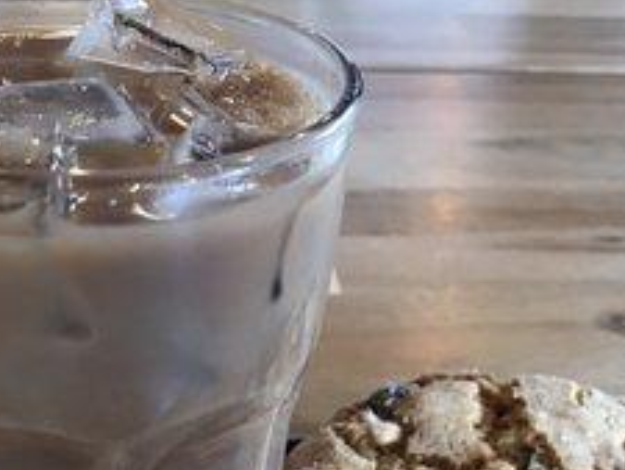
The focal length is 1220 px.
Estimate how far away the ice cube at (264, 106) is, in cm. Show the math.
Edges: (218, 121), (306, 84)
Real size ≈ 1.6 cm
Size in the image = √((306 − 218)² + (121 − 84)²) = 95 px
Depth = focal length × real size / size in the image = 1220 × 1.6 / 95 = 20.5 cm
